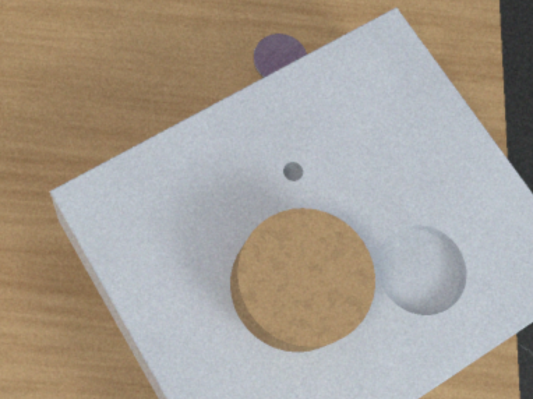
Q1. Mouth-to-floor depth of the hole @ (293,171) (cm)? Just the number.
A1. 1

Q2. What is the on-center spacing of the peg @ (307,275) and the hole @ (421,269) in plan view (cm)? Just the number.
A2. 5

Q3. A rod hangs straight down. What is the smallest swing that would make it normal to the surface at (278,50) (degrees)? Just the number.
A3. 0

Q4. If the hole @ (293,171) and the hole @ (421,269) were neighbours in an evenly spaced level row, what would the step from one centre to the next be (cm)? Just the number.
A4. 6

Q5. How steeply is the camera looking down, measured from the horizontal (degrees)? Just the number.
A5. 72

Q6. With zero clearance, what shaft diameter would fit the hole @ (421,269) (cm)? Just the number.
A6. 3

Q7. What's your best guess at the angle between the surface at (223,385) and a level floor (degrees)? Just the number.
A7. 0

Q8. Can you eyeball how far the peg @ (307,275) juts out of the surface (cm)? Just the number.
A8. 2

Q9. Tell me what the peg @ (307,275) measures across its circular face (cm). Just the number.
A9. 5

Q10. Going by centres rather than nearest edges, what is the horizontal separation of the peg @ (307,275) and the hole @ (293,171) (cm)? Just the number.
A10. 4

